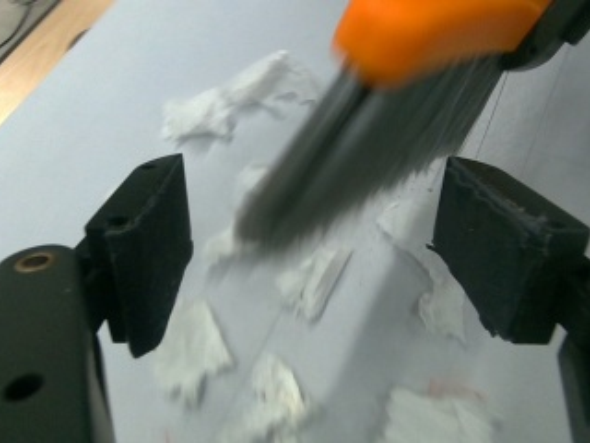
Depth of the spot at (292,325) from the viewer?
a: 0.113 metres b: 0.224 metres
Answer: b: 0.224 metres
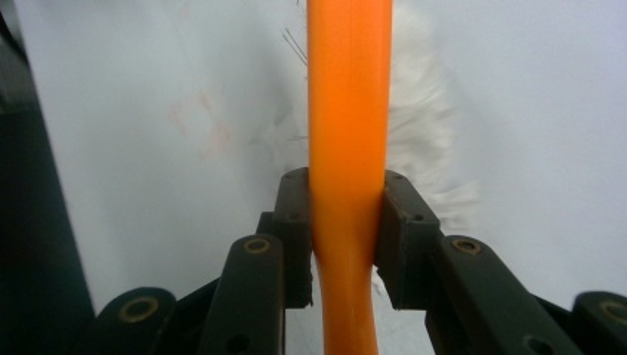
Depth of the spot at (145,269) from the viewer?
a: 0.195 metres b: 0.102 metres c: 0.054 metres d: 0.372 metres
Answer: a: 0.195 metres
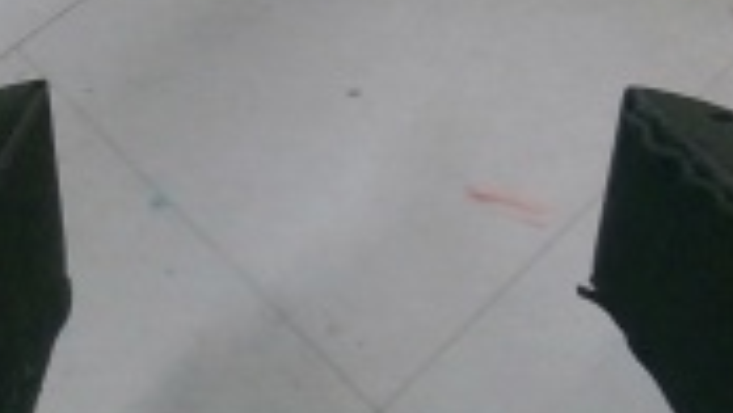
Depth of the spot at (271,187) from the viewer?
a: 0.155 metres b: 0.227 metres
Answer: a: 0.155 metres
